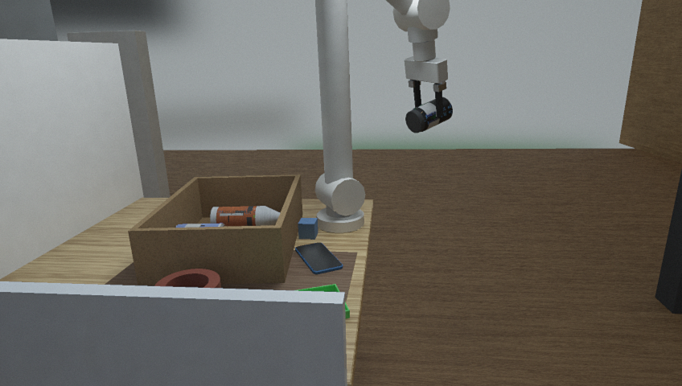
<question>Distance of the phone near [318, 258] from camera < 0.4 meters? True or false?</question>
<answer>False.</answer>
<question>Let me check the distance from the jar near [427, 116] to the bottle near [244, 215]. Report lengths in meters.</question>
<answer>0.551 meters.</answer>
<question>Of the two, point [351, 318] and the cube near [308, 228], which is closest to the camera?</question>
<answer>Point [351, 318].</answer>
<question>Between the cube near [308, 228] and point [461, 280], what's the distance? Report lengths in meters.</question>
<answer>1.411 meters.</answer>
<question>i need the depth for the bottle near [244, 215]
Report lengths in meters.</question>
<answer>1.131 meters.</answer>
<question>what is distance of point [342, 5] to the camera
Report lengths in meters.</question>
<answer>1.003 meters.</answer>
<question>What's the z-distance of the jar near [427, 116] from the camera? Report lengths in meters.</question>
<answer>1.184 meters.</answer>
<question>How far is the phone near [318, 258] located from point [334, 234]? Report lengths in meters.</question>
<answer>0.163 meters.</answer>
